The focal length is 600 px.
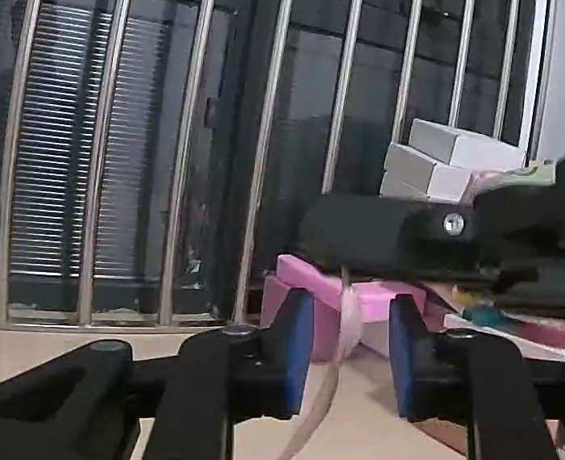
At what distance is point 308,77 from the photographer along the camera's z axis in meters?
0.93

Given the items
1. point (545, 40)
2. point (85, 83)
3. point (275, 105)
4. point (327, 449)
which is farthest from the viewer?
point (545, 40)

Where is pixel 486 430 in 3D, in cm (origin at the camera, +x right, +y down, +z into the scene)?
(2.5, 2.6, 7.2)

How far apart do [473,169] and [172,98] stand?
0.44 metres

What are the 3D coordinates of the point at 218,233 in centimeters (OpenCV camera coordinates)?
(-10.1, 0.6, 94.4)

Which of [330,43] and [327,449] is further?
[330,43]

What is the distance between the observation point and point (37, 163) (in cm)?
77.8

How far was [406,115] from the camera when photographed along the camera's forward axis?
0.99m

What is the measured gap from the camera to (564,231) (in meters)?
0.10

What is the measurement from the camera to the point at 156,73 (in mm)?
847

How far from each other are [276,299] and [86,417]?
2.641 feet

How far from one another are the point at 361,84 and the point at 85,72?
0.45m

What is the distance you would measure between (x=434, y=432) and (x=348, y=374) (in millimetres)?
188

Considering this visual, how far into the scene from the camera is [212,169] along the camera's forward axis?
92.4 centimetres

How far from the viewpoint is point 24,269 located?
79.3cm

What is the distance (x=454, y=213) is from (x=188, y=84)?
0.75 metres

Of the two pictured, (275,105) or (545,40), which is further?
(545,40)

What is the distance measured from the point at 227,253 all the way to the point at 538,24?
0.79 metres

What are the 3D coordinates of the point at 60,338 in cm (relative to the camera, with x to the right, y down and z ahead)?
(-30.1, 15.0, 76.5)

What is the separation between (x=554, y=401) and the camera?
88 mm

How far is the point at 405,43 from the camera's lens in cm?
99.0

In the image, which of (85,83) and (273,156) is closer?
(85,83)

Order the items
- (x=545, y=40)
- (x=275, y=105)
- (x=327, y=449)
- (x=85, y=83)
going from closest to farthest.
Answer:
(x=327, y=449) → (x=85, y=83) → (x=275, y=105) → (x=545, y=40)
